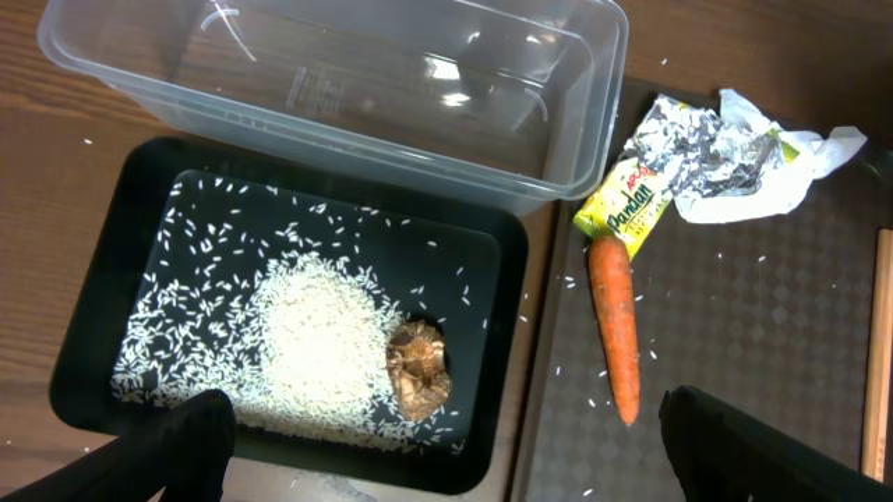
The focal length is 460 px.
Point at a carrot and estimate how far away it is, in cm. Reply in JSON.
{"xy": [609, 258], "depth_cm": 32.1}
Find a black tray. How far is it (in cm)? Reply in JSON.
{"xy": [479, 234], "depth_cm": 34.2}
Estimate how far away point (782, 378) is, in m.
0.348
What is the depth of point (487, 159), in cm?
35.5
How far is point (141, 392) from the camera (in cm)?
30.4
